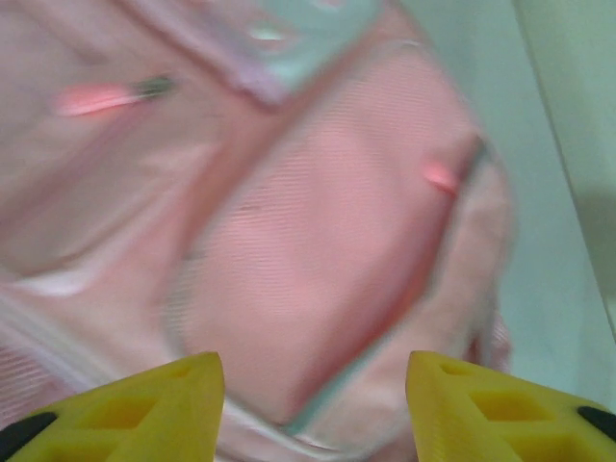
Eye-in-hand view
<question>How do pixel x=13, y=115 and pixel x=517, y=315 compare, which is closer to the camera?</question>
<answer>The nearer one is pixel x=13, y=115.</answer>
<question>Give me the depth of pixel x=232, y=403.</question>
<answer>Looks like 179 mm.</answer>
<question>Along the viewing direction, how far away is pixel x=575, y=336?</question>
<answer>Roughly 466 mm from the viewpoint.</answer>
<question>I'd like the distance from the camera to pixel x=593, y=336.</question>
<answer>Roughly 489 mm.</answer>
